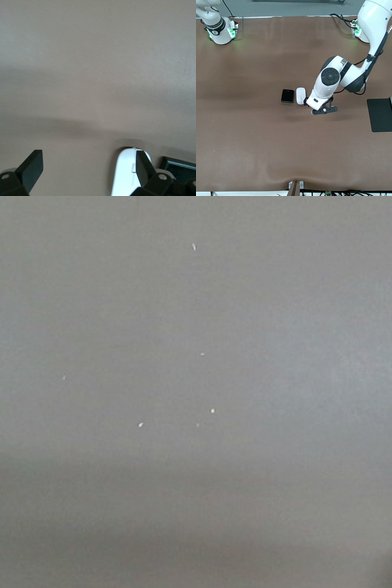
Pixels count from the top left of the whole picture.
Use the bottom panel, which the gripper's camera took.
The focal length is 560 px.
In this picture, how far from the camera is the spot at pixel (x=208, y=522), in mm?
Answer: Approximately 631 mm.
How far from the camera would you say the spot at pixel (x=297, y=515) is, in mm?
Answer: Approximately 614 mm.
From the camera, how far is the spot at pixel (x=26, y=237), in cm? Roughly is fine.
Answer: Approximately 67 cm.
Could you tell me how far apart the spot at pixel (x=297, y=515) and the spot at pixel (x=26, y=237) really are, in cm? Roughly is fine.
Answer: Approximately 42 cm.
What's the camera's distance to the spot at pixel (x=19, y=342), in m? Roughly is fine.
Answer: Approximately 0.67 m.
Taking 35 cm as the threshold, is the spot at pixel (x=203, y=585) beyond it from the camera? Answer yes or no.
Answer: Yes.
